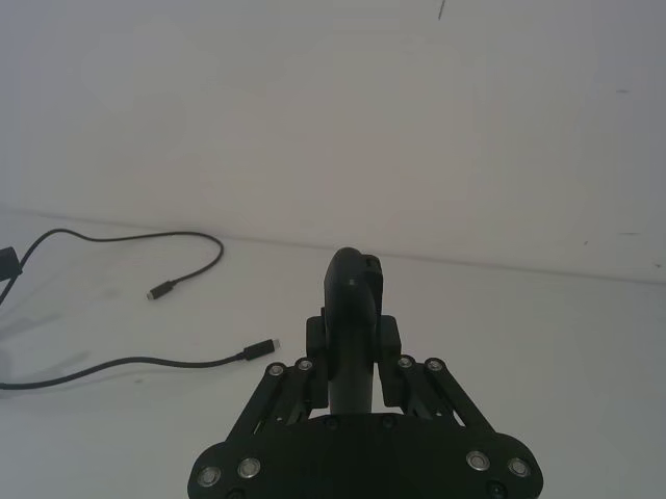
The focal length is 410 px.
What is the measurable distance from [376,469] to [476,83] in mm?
498

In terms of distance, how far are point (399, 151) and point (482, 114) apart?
0.370 feet

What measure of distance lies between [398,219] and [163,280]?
33.8cm

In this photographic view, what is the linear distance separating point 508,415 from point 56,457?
1.276 feet

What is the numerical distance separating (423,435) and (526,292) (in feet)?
1.644

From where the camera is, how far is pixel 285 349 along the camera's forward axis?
17.22 inches

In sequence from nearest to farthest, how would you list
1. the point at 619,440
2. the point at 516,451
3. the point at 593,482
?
1. the point at 516,451
2. the point at 593,482
3. the point at 619,440

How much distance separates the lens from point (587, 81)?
47.7 centimetres

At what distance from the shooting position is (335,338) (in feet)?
0.516

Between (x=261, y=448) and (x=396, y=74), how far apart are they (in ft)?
1.600

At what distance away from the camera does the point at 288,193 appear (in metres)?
0.611

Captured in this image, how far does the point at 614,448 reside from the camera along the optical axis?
355 millimetres

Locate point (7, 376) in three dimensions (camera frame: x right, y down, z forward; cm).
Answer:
(-31.5, 12.3, 39.0)

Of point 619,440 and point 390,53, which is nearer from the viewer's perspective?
point 619,440

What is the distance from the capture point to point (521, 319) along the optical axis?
19.74 inches

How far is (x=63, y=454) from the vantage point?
327mm

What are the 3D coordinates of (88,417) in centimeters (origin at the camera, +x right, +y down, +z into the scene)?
(-21.7, 14.9, 35.8)

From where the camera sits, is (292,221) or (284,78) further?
(292,221)

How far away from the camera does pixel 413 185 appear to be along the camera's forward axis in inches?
22.62

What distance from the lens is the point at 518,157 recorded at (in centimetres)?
53.4

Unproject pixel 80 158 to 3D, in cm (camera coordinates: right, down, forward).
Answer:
(-39.8, -14.3, 63.4)

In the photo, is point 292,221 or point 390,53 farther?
point 292,221

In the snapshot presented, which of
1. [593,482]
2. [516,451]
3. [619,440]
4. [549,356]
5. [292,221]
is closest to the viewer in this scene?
[516,451]
